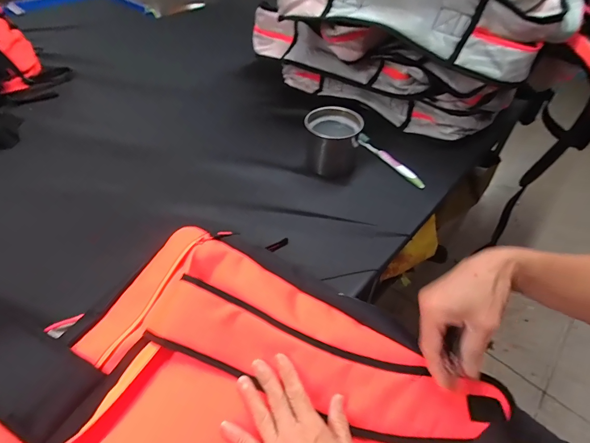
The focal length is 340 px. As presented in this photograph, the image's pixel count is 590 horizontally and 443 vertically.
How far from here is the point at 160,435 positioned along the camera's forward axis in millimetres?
340

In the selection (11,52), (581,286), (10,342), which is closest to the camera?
(581,286)

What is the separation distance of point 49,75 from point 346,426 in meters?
1.039

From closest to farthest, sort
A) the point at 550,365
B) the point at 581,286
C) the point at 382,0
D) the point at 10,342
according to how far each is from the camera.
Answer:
the point at 581,286
the point at 10,342
the point at 382,0
the point at 550,365

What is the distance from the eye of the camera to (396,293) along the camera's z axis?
1.330 metres

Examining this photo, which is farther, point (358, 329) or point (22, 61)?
point (22, 61)

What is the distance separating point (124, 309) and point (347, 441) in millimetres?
288

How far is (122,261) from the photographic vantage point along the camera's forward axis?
1.693 ft

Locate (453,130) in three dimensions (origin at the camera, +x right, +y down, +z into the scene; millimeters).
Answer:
(324, -186, 692)

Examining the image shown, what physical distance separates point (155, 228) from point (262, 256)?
207mm

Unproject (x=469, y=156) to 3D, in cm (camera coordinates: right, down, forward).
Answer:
(37.9, -14.1, 73.5)

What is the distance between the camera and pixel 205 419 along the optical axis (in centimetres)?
35.3

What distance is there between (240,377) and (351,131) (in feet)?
1.496

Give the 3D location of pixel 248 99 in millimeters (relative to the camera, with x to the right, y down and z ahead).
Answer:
(-113, -299, 828)

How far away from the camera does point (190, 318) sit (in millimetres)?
386

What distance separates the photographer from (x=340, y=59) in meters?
0.726

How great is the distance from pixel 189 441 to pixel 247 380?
0.078 metres

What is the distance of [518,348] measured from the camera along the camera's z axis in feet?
3.822

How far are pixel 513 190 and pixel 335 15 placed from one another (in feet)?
5.287

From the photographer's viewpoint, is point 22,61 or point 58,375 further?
point 22,61

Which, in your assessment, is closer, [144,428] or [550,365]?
[144,428]

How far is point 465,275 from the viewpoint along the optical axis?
352mm

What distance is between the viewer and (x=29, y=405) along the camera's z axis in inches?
13.33
